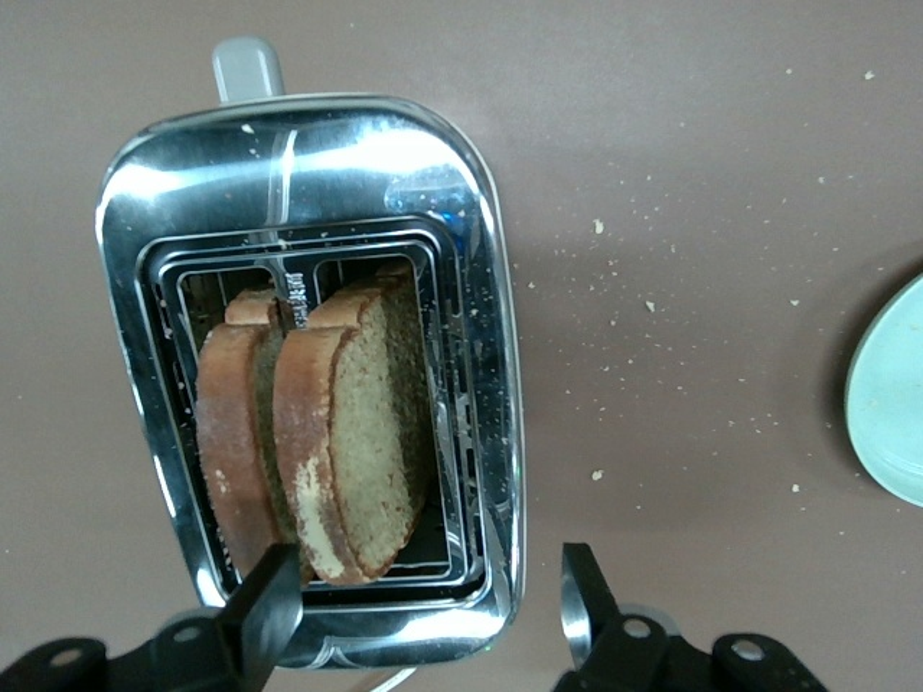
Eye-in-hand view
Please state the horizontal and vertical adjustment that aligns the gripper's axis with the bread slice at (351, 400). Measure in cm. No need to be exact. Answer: Go 3 centimetres left and 4 centimetres up.
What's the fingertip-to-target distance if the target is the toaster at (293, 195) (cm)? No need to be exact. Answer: I'd put it at 13 centimetres.
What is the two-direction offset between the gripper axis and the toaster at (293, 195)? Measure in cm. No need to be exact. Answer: Aligning the claw with the toaster at (293, 195) in gripper coordinates takes 5 centimetres left and 11 centimetres up.
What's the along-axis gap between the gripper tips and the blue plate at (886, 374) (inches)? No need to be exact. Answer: Still 9 inches.
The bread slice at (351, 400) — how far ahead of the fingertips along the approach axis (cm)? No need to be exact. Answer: 3 centimetres or so.
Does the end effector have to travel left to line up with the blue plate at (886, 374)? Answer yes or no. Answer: No
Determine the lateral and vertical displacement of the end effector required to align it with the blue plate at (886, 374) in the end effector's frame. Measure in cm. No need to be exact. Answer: Move the gripper 30 centimetres right and 3 centimetres up.
